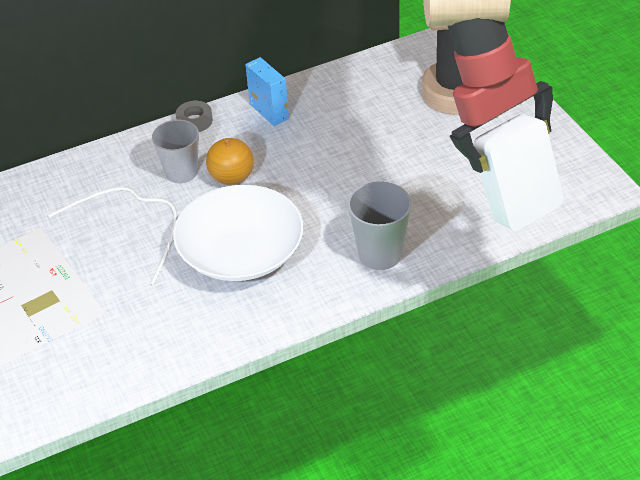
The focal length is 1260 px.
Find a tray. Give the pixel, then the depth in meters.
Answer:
(519, 171), 1.505 meters

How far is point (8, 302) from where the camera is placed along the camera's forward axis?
1.792m

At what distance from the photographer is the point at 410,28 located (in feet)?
10.915

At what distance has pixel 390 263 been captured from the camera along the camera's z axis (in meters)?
1.798

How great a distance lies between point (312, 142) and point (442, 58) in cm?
24.4

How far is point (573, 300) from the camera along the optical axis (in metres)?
2.646

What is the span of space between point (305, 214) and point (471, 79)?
0.509 metres

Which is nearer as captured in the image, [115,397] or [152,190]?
[115,397]

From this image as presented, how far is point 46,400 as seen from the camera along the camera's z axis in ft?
5.471

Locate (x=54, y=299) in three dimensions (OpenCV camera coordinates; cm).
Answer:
(-37.7, 8.4, 179.2)

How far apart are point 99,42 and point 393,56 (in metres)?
0.530

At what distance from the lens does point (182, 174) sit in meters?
1.933

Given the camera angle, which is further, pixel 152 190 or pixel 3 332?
pixel 152 190

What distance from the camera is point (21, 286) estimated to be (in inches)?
71.34

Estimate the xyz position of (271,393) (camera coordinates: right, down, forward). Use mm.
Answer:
(-96, 305, 2510)

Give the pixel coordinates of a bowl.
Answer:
[238, 232]

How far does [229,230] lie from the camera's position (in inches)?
73.51

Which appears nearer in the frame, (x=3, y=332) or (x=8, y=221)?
(x=3, y=332)

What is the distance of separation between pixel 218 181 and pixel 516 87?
60.1 centimetres
